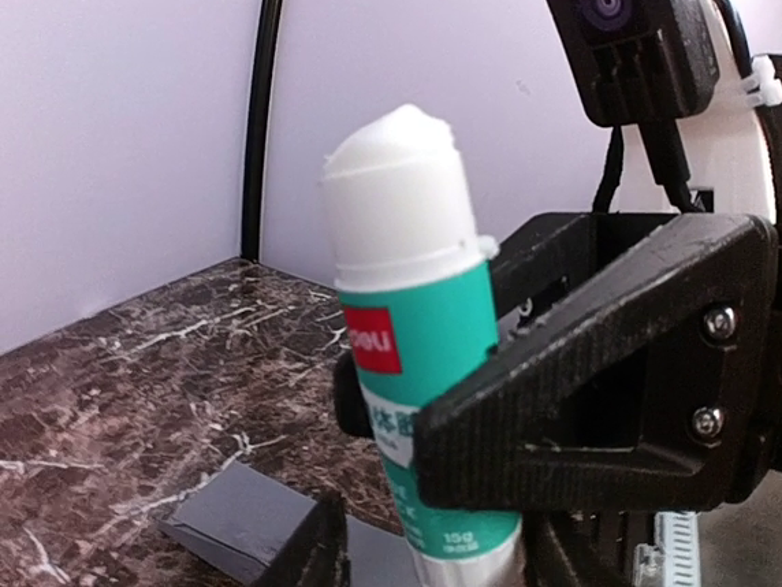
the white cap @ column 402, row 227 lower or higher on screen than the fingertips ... higher
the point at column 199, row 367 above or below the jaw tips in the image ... above
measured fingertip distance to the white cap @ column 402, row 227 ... 0.066 m
